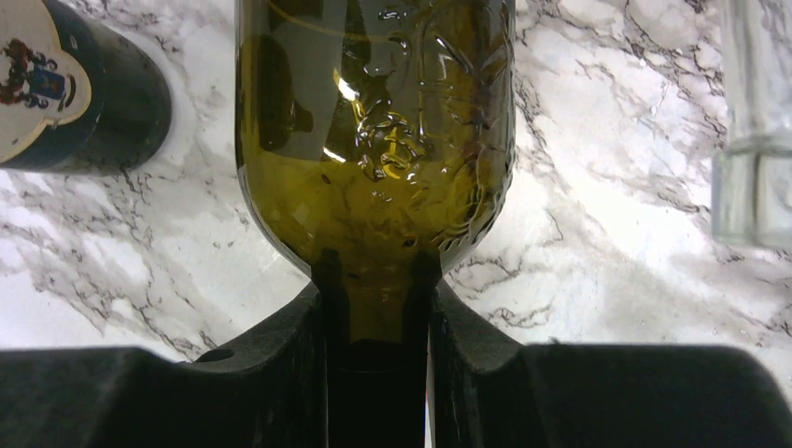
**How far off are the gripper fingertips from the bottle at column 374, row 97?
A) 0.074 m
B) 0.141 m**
A

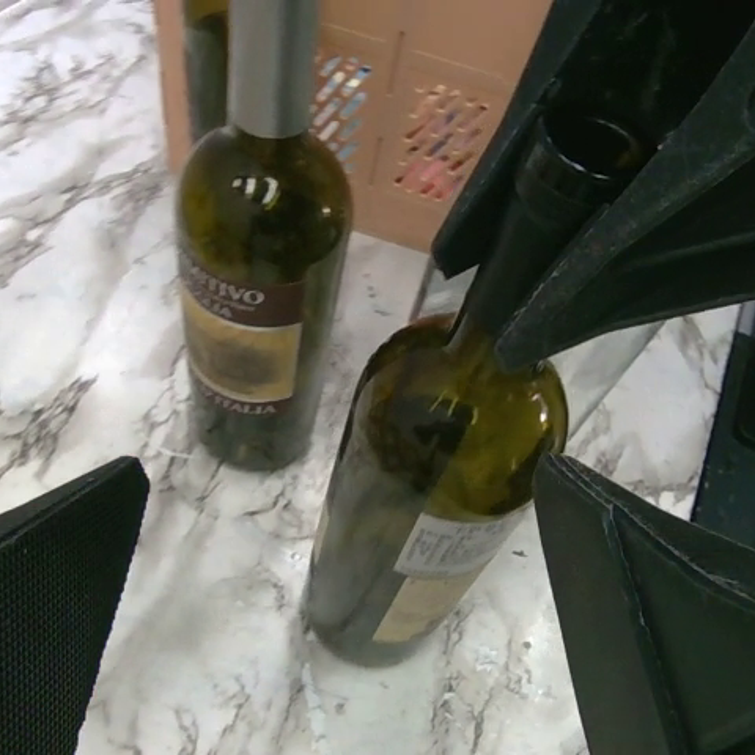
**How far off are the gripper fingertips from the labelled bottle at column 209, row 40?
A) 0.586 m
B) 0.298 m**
B

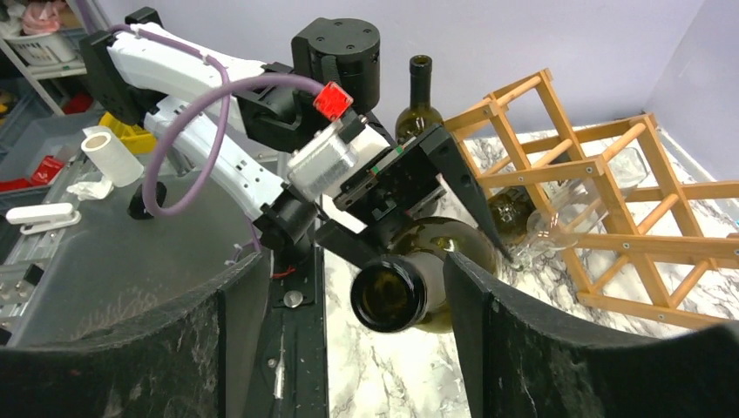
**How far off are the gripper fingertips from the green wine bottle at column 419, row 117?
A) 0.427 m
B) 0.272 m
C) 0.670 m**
A

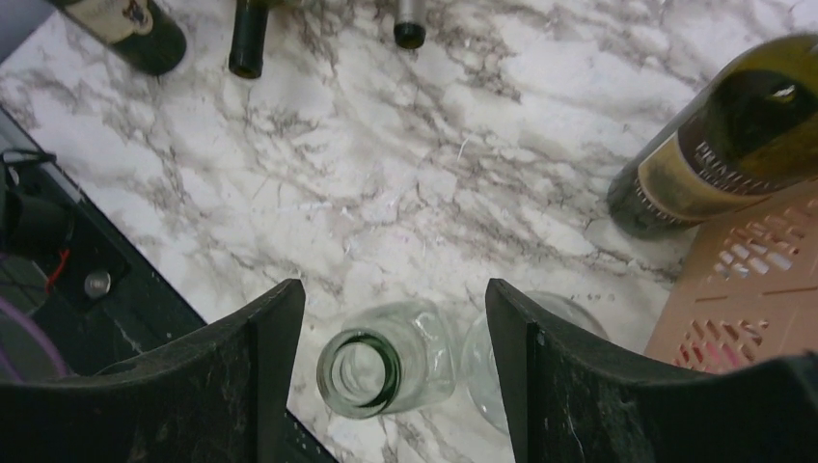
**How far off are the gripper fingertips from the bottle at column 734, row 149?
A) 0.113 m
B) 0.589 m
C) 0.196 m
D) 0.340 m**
C

